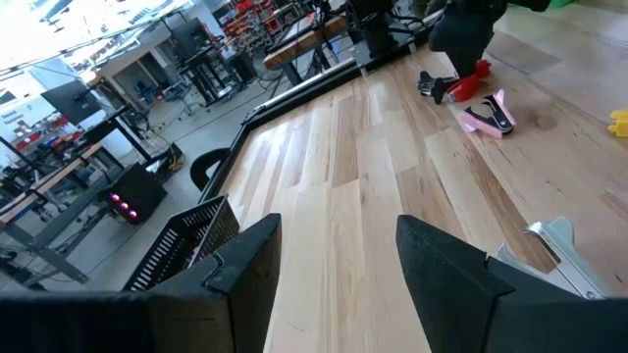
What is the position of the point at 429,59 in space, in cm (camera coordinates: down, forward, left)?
(-21.8, 57.4, -20.4)

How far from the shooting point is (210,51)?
15.389 feet

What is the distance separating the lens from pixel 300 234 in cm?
36.7

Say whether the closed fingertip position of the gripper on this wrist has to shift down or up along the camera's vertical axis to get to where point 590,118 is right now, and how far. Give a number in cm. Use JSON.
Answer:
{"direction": "up", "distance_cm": 7.5}

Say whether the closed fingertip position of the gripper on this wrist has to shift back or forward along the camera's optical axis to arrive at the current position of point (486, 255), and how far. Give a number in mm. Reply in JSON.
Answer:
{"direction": "back", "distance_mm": 34}

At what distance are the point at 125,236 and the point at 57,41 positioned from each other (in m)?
2.69

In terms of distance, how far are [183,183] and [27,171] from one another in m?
1.38

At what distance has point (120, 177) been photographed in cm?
326.4

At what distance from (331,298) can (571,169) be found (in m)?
0.23

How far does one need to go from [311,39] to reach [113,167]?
9.739 feet

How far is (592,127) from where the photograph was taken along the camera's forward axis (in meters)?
0.28

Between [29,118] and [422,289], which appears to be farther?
[29,118]

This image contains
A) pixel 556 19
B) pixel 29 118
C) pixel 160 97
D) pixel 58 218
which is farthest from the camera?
pixel 160 97

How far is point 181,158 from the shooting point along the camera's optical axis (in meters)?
4.33

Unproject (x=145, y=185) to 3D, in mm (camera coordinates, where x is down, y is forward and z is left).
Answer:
(67, 3453, 1867)

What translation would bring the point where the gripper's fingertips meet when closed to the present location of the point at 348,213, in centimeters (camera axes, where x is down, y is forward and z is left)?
(1.8, 24.4, -2.6)

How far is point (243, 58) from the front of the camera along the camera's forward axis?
15.869 feet

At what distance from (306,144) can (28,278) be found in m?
3.65

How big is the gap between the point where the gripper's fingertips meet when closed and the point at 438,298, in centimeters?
3.8

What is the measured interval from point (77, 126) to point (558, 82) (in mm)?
4154

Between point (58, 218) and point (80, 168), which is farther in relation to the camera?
point (80, 168)

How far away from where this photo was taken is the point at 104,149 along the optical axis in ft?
11.41

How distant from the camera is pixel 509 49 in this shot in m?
0.46

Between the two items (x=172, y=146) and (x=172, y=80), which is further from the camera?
(x=172, y=80)

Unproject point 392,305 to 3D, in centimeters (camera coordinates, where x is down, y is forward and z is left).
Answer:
(9.6, 24.2, -5.8)

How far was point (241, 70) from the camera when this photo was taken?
492.2 centimetres

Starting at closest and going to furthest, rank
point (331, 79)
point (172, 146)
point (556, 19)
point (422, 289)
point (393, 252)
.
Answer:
point (422, 289), point (393, 252), point (556, 19), point (331, 79), point (172, 146)
